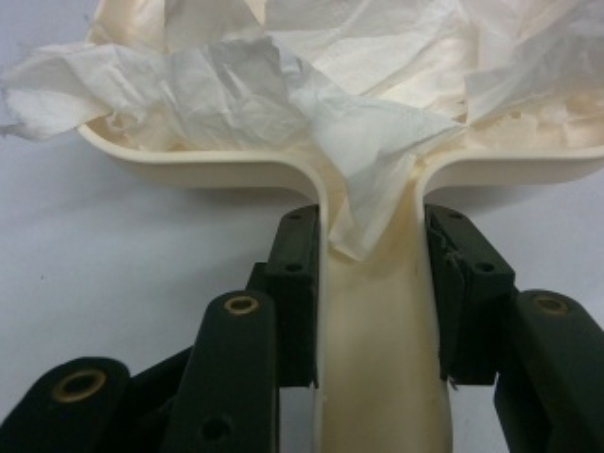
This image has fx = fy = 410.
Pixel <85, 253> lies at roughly 0.162 metres from the camera.
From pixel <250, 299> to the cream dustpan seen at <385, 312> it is 0.033 metres.
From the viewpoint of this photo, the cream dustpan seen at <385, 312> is 0.089 metres away.
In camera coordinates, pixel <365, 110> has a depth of 0.095 metres.
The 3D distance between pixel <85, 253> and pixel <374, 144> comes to 0.124 metres.
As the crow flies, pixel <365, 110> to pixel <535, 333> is 0.060 metres.
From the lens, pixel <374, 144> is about 0.095 metres away.
